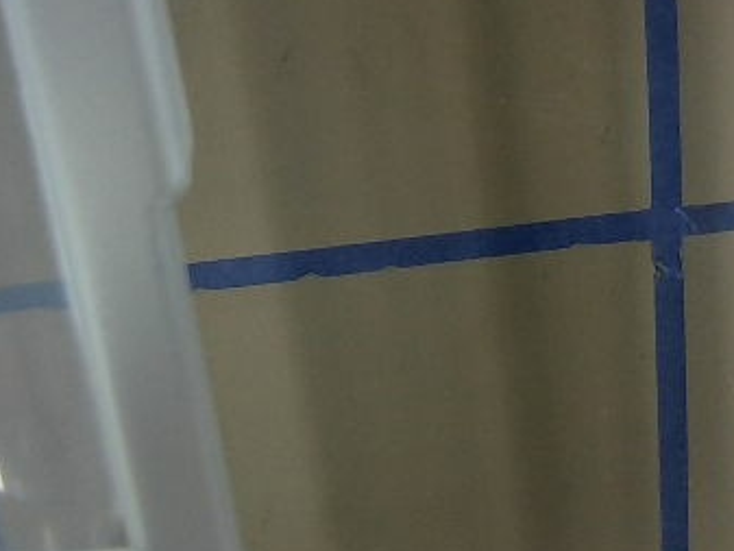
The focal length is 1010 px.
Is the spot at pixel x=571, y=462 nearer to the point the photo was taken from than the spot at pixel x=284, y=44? no
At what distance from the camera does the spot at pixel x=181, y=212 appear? Roughly 0.317 m from the viewpoint.
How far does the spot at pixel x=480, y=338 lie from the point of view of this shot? Somewhere near 0.335 m.
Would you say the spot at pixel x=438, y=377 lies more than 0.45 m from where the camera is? no
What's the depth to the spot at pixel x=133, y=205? 0.315 m, roughly.
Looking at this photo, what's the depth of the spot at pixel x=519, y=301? 0.331 m.
